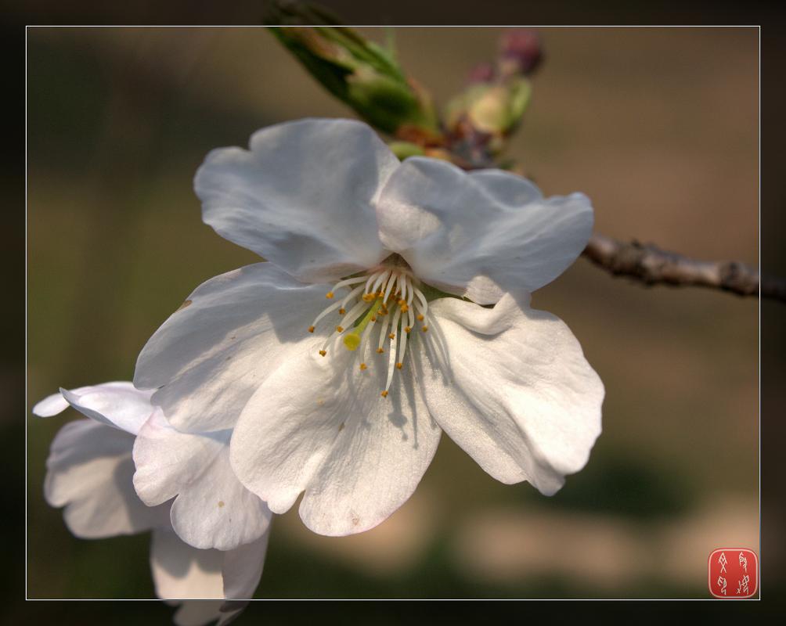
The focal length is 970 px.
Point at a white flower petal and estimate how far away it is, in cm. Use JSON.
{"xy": [480, 228], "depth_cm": 7.3}
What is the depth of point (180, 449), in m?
0.079
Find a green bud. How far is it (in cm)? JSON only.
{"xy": [363, 77], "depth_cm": 9.3}
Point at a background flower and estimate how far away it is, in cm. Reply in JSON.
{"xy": [123, 512], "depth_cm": 9.3}
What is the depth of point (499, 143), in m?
0.102
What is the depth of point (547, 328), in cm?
7.4
